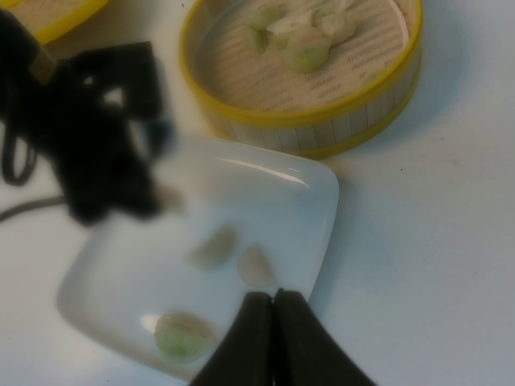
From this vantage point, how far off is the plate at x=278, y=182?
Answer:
The z-distance from the camera to the plate at x=278, y=182 is 500 mm.
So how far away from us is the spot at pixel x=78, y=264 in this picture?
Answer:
The spot at pixel x=78, y=264 sits 499 mm from the camera.
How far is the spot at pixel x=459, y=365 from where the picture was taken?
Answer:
The spot at pixel x=459, y=365 is at a depth of 386 mm.
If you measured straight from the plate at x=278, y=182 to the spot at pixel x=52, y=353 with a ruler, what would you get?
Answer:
The spot at pixel x=52, y=353 lies at a distance from the plate at x=278, y=182 of about 277 mm.
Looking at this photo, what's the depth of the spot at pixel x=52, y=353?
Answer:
The camera sees the spot at pixel x=52, y=353 at a depth of 471 mm.
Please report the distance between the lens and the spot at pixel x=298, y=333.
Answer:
As far as I can tell, the spot at pixel x=298, y=333 is 93 mm from the camera.
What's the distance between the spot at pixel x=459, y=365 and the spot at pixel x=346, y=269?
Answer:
Between the spot at pixel x=459, y=365 and the spot at pixel x=346, y=269, the distance is 119 mm.
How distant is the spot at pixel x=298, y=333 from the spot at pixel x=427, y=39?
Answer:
The actual distance between the spot at pixel x=427, y=39 and the spot at pixel x=298, y=333 is close to 544 mm.
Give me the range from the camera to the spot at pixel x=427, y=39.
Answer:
From the lens, the spot at pixel x=427, y=39 is about 562 mm away.
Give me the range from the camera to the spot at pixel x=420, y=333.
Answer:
From the viewpoint of this photo, the spot at pixel x=420, y=333 is 404 mm away.
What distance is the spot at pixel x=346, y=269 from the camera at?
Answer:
The spot at pixel x=346, y=269 is at a depth of 445 mm.
